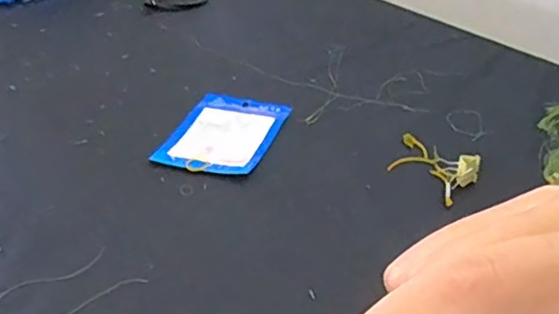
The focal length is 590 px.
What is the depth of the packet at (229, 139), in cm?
58.7
